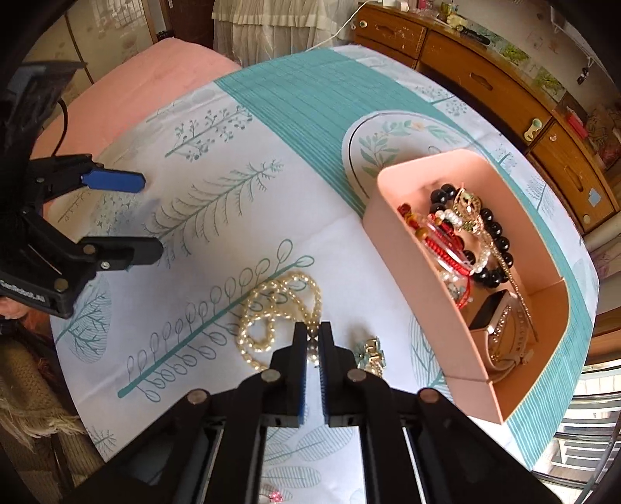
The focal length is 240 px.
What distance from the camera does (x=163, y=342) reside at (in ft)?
0.460

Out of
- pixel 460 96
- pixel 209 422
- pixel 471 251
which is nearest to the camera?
pixel 209 422

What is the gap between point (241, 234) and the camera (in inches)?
6.63

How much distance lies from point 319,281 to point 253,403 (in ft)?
0.334

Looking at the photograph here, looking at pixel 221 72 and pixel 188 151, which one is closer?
pixel 188 151

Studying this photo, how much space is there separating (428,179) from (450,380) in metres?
0.154

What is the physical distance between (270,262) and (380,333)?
8.9 centimetres

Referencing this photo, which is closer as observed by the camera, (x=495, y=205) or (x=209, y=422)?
(x=209, y=422)

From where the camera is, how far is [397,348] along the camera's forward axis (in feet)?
0.473

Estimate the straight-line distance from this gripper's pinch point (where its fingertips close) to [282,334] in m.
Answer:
0.026

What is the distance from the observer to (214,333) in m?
0.144

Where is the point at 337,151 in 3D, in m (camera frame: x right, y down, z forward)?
(0.024, -0.107, 0.200)

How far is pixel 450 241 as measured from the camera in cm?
15.0

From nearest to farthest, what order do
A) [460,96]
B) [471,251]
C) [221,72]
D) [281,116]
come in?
[471,251]
[281,116]
[221,72]
[460,96]

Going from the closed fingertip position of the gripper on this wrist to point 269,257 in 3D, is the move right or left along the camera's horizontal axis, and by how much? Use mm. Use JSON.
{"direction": "left", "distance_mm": 30}

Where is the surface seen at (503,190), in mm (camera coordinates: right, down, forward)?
(166, -66, 147)

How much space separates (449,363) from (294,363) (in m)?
0.105

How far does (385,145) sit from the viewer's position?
0.206m

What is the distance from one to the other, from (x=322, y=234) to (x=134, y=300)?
0.519 feet

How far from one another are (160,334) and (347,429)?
0.145m

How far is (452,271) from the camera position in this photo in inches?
4.65

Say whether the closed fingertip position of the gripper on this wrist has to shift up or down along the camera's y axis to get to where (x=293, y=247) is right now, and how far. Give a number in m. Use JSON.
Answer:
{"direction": "up", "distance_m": 0.050}

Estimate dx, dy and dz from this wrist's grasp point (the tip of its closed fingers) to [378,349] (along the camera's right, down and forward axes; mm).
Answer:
(39, 13, 4)

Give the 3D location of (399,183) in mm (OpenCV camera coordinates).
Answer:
(63, -60, 155)

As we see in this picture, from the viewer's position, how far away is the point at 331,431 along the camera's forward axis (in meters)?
0.125

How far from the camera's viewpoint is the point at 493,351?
0.449 feet

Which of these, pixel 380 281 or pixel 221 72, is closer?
pixel 380 281
